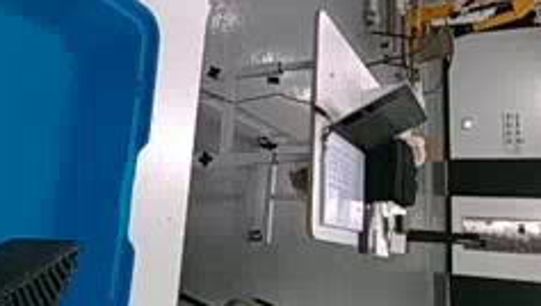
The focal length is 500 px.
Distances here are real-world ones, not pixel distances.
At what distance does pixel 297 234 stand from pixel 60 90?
2640mm

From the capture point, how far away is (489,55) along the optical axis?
8.397 meters

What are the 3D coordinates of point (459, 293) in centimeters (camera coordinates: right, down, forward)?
(323.6, 238.2, 880.2)

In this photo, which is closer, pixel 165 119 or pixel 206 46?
pixel 165 119

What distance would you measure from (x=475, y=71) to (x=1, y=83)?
9051 mm

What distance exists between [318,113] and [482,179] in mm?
8138

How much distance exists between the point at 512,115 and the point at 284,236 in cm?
685.1

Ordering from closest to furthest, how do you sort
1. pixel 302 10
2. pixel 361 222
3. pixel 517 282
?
pixel 361 222 < pixel 302 10 < pixel 517 282

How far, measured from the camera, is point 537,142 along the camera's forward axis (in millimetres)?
8185

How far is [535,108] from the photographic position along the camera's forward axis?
321.71 inches

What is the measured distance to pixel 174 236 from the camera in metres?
0.592

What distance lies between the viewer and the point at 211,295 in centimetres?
208.4

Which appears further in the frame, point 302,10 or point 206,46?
point 302,10

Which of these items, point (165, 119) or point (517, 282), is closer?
point (165, 119)

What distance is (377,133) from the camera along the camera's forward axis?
145.0cm

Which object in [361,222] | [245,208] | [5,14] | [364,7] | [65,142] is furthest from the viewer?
[364,7]

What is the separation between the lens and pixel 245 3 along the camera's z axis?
240.3 cm

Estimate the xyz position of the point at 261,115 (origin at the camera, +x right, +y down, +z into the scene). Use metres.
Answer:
(-0.049, -0.200, 2.571)

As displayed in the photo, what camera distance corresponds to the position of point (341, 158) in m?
1.355

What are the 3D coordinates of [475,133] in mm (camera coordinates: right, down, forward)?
(3509, -347, 8553)

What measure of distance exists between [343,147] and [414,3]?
5641 mm

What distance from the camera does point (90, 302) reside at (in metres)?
0.397

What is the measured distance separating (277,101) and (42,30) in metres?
2.379
